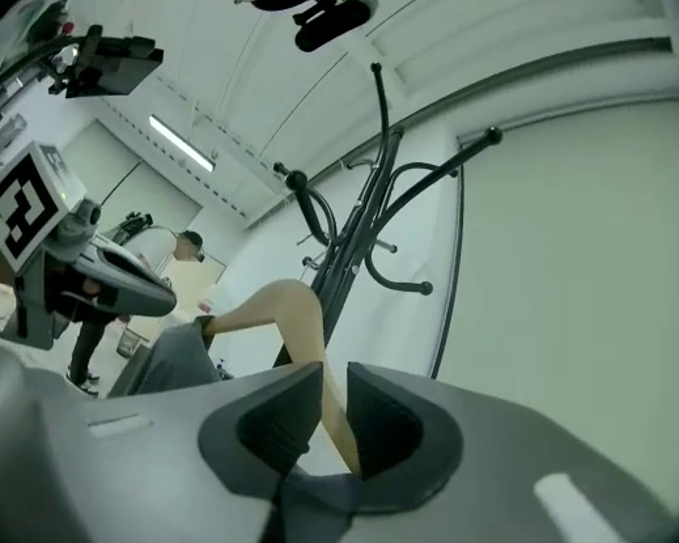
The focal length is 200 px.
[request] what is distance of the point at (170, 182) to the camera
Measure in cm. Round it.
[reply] About 303 cm from the camera.
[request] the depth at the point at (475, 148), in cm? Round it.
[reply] Roughly 19 cm from the viewpoint.
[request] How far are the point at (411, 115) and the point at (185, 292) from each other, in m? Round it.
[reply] Somewhere around 3.79 m.
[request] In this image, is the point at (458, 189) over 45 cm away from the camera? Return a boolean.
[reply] true
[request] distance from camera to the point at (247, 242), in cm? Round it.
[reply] I'd estimate 324 cm.
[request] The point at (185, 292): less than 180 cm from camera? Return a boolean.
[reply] false
